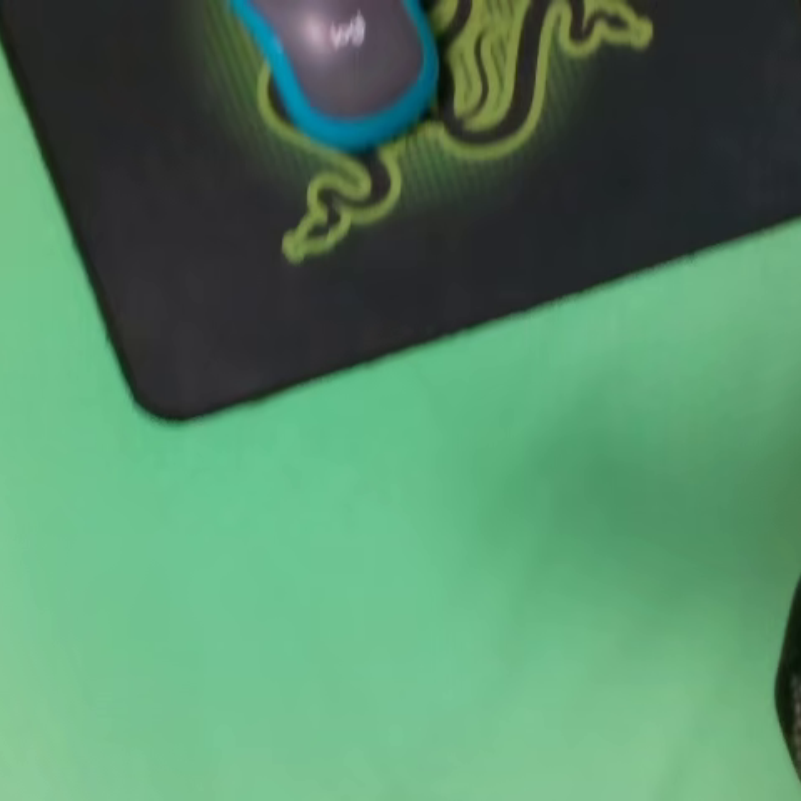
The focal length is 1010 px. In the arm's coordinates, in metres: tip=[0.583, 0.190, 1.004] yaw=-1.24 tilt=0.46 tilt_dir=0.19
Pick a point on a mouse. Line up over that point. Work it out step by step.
Mouse: at (352, 62)
Where the gripper would land: (279, 517)
Error right in the picture ~ 0.022 m
Error up in the picture ~ 0.151 m
Picture right, in the arm's axes = (cos(yaw), sin(yaw)) = (cos(-1.24), sin(-1.24)) = (0.325, -0.946)
Picture up, in the arm's axes = (-sin(yaw), cos(yaw)) = (0.946, 0.325)
Move = error right * picture right + error up * picture up = 0.022 * (0.325, -0.946) + 0.151 * (0.946, 0.325) = (0.150, 0.028) m
Goal = tip + move = (0.583, 0.190) + (0.150, 0.028) = (0.733, 0.218) m
Length of the move = sqrt(0.150**2 + 0.028**2) = 0.153 m
Lined up already (within 0.02 m)? 0.153 >= 0.02, so no
